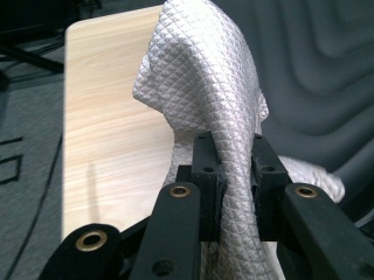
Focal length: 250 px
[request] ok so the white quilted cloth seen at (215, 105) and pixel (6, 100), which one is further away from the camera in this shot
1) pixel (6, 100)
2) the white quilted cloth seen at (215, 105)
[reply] 1
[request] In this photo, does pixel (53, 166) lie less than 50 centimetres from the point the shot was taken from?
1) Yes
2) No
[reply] 2
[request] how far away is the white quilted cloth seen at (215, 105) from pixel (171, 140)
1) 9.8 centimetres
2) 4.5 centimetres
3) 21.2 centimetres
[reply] 3
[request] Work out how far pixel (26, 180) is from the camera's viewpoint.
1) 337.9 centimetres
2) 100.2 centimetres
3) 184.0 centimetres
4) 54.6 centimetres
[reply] 2
